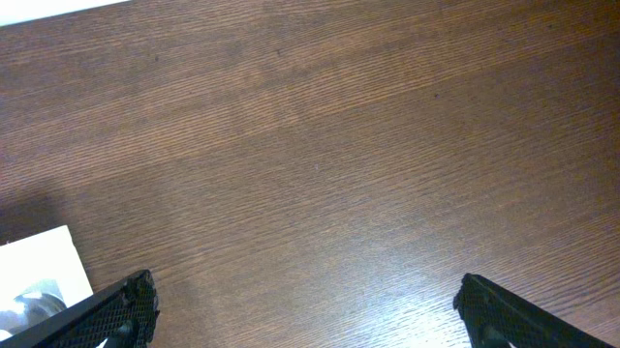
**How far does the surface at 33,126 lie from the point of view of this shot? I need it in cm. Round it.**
~27 centimetres

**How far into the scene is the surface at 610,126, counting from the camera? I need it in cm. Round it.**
~35 centimetres

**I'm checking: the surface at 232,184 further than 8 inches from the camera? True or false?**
true

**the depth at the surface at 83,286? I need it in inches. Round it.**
~9 inches

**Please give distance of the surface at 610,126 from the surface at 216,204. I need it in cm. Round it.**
~44 centimetres

